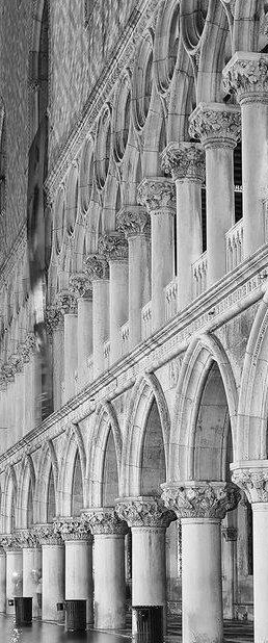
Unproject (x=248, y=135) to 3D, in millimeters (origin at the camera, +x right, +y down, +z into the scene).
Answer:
(1638, -2638, 19146)

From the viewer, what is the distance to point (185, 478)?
2178 cm

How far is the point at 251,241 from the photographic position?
18.7 m

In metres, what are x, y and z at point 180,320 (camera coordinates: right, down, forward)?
(0.76, -0.01, 21.77)

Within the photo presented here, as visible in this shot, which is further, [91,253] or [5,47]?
[5,47]

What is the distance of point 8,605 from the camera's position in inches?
1761

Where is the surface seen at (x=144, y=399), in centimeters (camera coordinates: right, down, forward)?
(21, 146, 2492)

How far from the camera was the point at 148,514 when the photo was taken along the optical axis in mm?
25393

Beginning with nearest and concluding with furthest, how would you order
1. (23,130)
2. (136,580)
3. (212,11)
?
(212,11)
(136,580)
(23,130)

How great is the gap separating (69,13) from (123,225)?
10.4m

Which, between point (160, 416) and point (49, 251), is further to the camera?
point (49, 251)

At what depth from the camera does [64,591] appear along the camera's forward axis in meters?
34.4

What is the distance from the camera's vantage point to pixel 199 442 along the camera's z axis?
21.7m

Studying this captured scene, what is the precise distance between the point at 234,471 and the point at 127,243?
11.2m

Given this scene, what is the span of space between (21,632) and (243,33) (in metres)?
14.7

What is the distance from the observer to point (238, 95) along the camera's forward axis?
63.7 ft

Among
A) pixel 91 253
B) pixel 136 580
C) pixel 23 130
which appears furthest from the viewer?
pixel 23 130

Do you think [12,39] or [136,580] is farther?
[12,39]

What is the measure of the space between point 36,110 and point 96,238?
1227 centimetres

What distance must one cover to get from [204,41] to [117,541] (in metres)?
12.2

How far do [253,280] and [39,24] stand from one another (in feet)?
86.9

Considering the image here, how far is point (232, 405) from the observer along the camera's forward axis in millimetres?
18973

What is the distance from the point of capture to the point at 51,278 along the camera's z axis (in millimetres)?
36480
